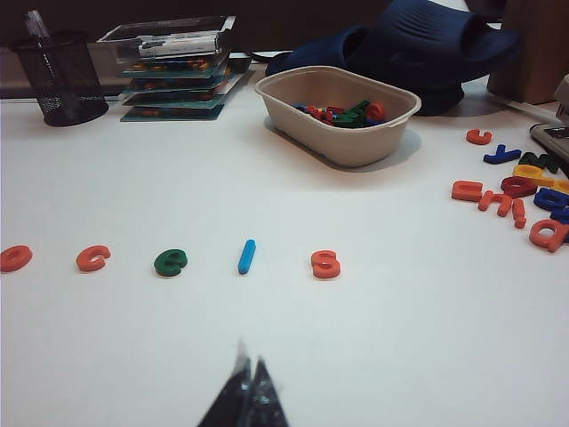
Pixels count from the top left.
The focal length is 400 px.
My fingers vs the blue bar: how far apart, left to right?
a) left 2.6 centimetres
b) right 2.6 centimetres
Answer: a) left 2.6 centimetres
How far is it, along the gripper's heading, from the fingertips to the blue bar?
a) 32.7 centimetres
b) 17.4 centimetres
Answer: b) 17.4 centimetres
